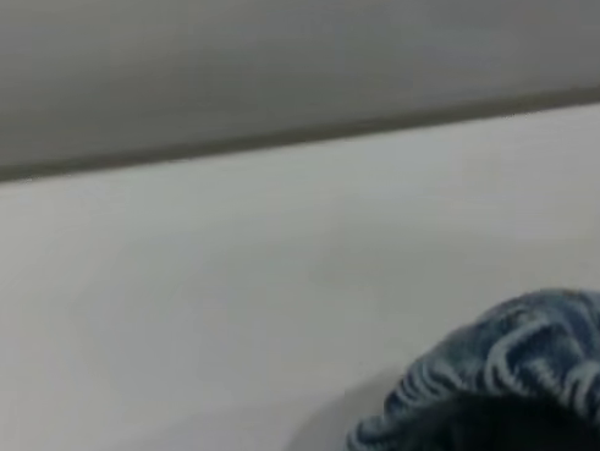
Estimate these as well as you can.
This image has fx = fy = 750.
Could you check if the surface at (295,172) is closer to the camera than 50 centimeters? Write 1 for yes and 0 for no.
=> 1
Could you check if the pale table at pixel (121,351) is closer to the camera than 9 centimeters? Write 1 for yes and 0 for no.
=> 0
Could you check if the surface at (197,3) is closer to the camera than 10 centimeters? Write 1 for yes and 0 for no.
=> 0
Could you check if the surface at (11,270) is closer to the camera than 40 centimeters? Write 1 for yes and 0 for no.
=> 1
